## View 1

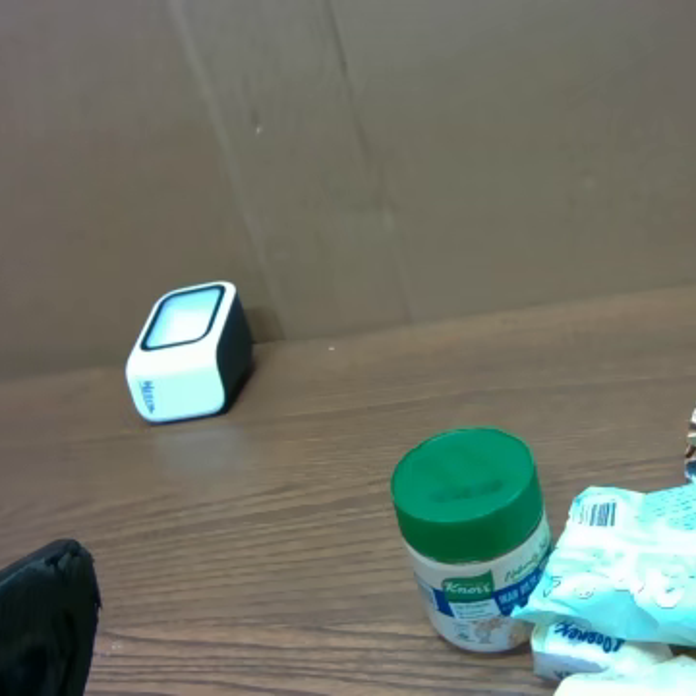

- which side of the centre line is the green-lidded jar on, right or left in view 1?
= right
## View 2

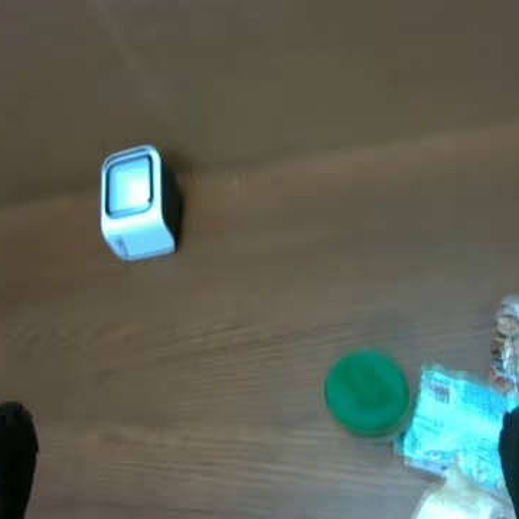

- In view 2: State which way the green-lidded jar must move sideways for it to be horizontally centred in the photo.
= left
